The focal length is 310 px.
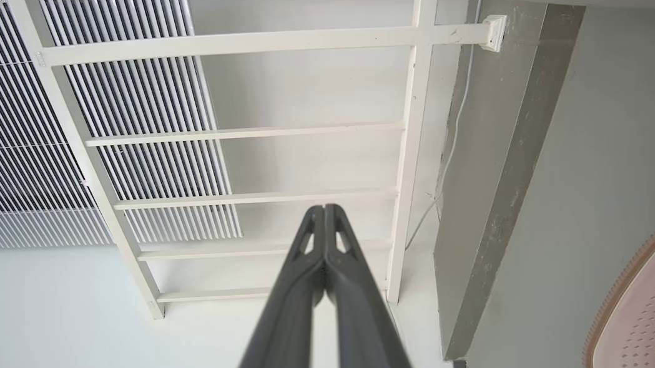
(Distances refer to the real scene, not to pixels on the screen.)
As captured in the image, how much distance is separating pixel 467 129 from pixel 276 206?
68.4cm

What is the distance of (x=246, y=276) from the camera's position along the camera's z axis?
44.88 inches

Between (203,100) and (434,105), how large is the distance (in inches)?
27.53

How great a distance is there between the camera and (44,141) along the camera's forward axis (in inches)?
37.69

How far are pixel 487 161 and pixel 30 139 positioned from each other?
1395mm

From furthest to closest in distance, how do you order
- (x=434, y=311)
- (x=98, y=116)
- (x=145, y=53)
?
(x=434, y=311) > (x=98, y=116) > (x=145, y=53)

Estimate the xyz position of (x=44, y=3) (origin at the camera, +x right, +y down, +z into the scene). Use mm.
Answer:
(-703, -451, 702)

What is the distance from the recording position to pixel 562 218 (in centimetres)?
62.5

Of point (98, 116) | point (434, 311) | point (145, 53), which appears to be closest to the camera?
point (145, 53)

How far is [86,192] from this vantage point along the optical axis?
1075 mm

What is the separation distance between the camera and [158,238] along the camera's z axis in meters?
1.054

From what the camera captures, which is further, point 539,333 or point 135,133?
point 135,133

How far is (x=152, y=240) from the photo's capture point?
1.059m

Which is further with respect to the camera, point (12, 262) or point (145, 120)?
point (12, 262)

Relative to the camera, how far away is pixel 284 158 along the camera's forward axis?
1073mm

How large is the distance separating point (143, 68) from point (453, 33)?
74.3 centimetres

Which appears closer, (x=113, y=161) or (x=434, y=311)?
(x=113, y=161)

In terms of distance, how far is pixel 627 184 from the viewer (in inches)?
19.22

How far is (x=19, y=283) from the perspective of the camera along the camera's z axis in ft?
3.717

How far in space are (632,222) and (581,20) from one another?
358mm

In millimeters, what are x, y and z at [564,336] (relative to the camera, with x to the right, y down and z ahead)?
(486, 314, 627)

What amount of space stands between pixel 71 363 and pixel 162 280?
1.439ft

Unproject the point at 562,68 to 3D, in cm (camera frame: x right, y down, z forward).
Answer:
(44.2, -21.7, 58.8)
